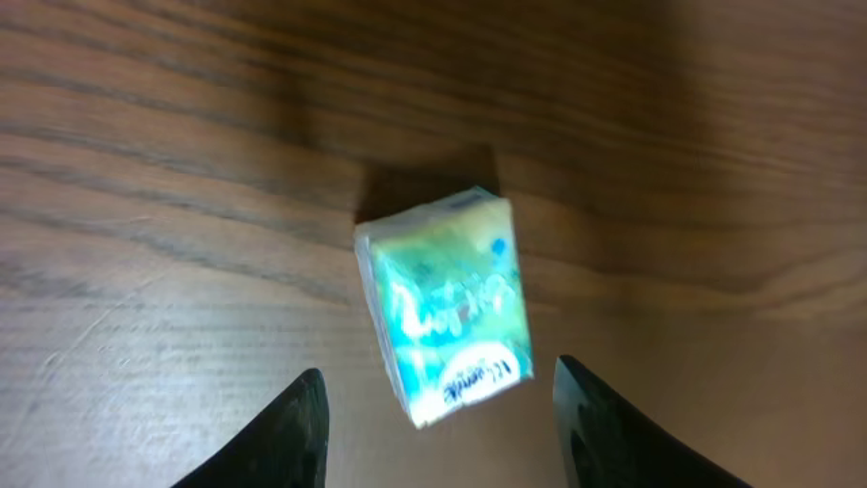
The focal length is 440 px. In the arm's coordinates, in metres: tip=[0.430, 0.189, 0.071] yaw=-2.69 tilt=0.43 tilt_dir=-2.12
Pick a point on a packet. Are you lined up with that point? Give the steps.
Packet: pixel (438, 251)
Where the gripper would land: (362, 303)
Error right in the image ≈ 0.020 m
Error up in the image ≈ 0.021 m
Image right, in the arm's axes = (cos(yaw), sin(yaw)) = (cos(-2.69), sin(-2.69)) = (-0.900, -0.436)
Image up, in the arm's axes = (-sin(yaw), cos(yaw)) = (0.436, -0.900)
Move = error right × image right + error up × image up = 0.020 × (-0.900, -0.436) + 0.021 × (0.436, -0.900) = (-0.009, -0.028) m
New position = tip + move = (0.430, 0.189) + (-0.009, -0.028) = (0.421, 0.161) m
Length of the move = √((-0.009)² + (-0.028)²) = 0.029 m
Lined up (within 0.02 m)? 0.029 ≥ 0.02, so no
